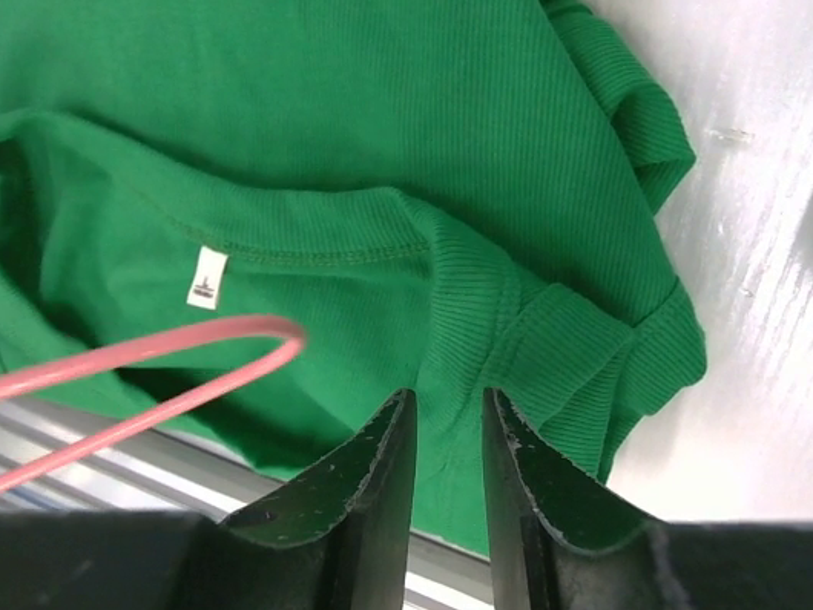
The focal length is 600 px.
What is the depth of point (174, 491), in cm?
30.6
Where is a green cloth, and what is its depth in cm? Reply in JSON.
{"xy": [427, 158], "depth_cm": 16.5}
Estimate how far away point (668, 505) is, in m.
0.21
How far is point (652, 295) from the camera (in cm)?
15.9
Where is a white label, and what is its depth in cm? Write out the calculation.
Location: (206, 288)
Opposite edges: (200, 307), (214, 252)
Apparent span = √((214 - 200)² + (307 - 252)²) = 57 px
Actual span ≈ 1.7 cm
Depth = focal length × actual span / apparent span = 600 × 1.7 / 57 = 17.9 cm
